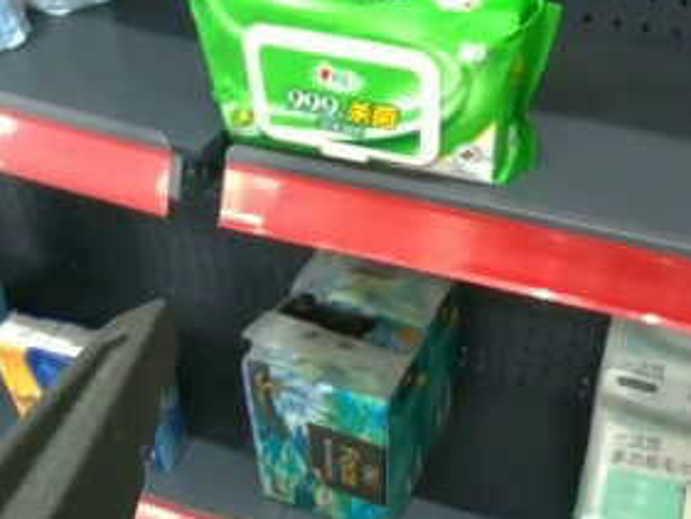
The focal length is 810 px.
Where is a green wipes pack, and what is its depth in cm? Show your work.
Position in the image: (370, 57)
Edge pixels: (202, 47), (537, 83)
Apparent size = sqrt((537 - 202)**2 + (83 - 47)**2) = 337 px
True size ~ 18.8 cm
Depth = focal length * true size / apparent size = 810 * 18.8 / 337 = 45.2 cm
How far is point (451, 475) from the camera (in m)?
0.80
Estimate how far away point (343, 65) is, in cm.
42.9
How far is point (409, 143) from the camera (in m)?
0.45
